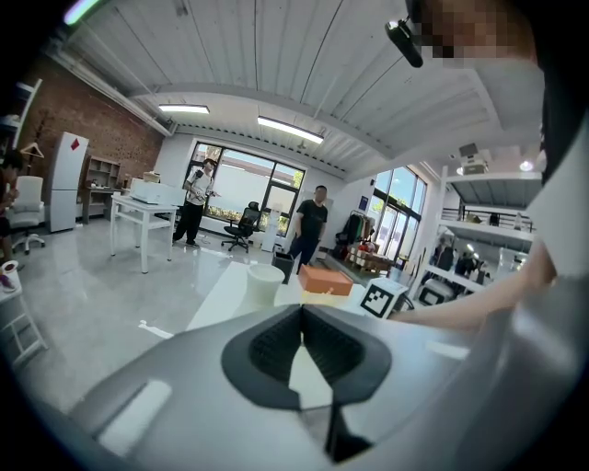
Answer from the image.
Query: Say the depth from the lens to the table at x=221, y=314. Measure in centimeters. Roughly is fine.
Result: Approximately 32 centimeters.
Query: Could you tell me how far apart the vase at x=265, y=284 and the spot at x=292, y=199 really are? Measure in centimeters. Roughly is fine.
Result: Around 405 centimeters.
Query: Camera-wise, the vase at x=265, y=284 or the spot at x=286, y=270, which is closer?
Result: The vase at x=265, y=284, by the look of it.
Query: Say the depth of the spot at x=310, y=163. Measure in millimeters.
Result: The depth is 3724 millimeters.
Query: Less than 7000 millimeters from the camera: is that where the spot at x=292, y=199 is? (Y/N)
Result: Y.
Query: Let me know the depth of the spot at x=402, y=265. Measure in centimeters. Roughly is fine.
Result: Looks like 473 centimeters.
